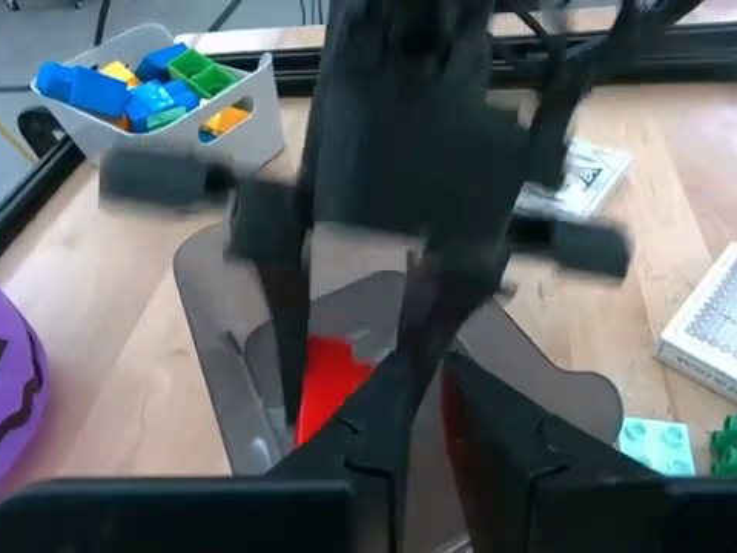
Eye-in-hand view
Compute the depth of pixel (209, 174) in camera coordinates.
The range from the camera to pixel (209, 174) is 0.154 m.
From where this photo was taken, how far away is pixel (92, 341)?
Along the camera's viewing axis, pixel (92, 341) is 0.336 m out.
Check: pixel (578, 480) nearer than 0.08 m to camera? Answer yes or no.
Yes.
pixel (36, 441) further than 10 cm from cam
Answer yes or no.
Yes.
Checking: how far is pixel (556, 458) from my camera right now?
Along the camera's viewing axis, pixel (556, 458) is 0.061 m out.
